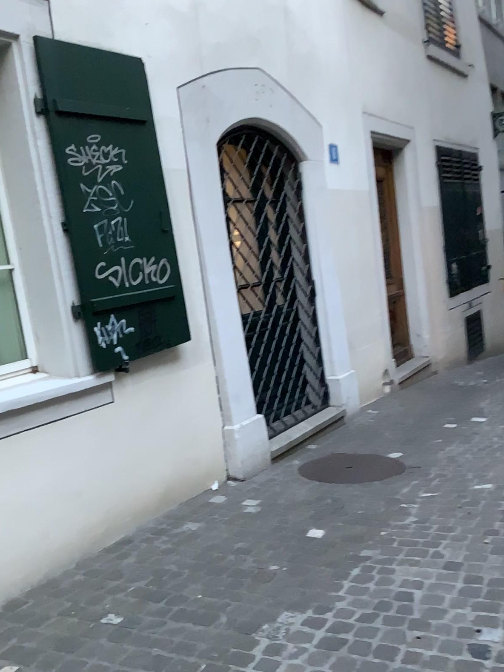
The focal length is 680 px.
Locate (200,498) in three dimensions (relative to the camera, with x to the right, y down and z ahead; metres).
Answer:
(-0.31, 1.00, 4.18)

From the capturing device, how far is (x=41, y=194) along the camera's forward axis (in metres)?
3.40

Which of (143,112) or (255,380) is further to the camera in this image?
(255,380)

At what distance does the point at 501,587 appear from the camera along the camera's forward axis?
8.75ft

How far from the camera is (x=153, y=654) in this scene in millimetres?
2457

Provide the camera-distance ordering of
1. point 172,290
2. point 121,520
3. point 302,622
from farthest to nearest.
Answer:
point 172,290
point 121,520
point 302,622

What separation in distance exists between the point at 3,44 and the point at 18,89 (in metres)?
0.22

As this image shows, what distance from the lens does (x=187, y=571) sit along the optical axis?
313 cm

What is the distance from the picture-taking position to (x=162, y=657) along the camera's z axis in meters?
2.43

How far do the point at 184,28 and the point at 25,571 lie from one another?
333 centimetres

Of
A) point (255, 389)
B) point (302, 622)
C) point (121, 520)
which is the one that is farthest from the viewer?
point (255, 389)

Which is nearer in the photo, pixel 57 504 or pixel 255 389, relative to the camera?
pixel 57 504

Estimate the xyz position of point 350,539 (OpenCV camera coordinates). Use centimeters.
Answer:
(49, 100, 334)

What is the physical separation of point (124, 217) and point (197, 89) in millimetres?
1238

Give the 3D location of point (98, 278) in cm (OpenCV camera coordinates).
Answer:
(-81, -31, 358)

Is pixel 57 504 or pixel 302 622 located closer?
pixel 302 622

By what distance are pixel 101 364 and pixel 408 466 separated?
7.05ft

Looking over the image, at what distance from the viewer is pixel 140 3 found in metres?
3.99

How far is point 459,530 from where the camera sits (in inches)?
130

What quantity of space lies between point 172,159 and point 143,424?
5.32ft

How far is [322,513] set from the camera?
12.3 ft

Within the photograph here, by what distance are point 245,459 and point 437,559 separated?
72.7 inches

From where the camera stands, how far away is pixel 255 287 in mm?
4905
